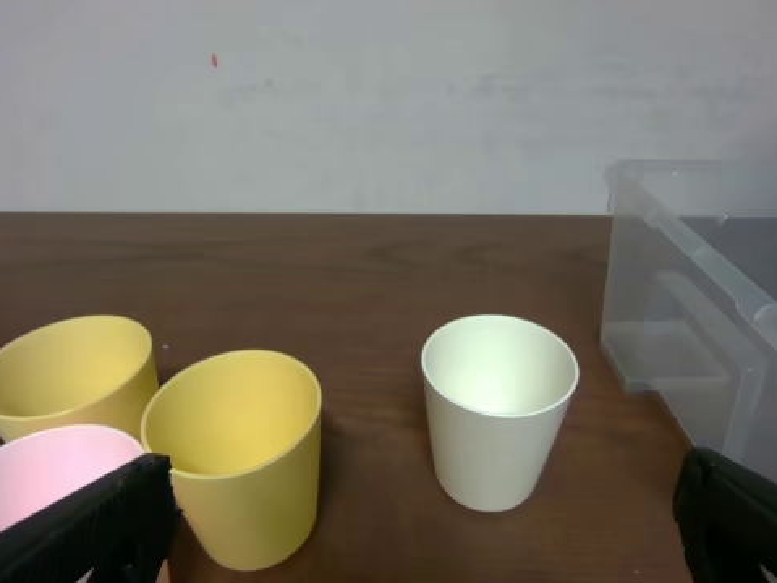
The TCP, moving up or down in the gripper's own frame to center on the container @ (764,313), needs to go 2.7 cm down.
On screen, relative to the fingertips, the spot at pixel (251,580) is lower.
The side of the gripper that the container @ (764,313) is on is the right.
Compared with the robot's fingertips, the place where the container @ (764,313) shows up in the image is higher.
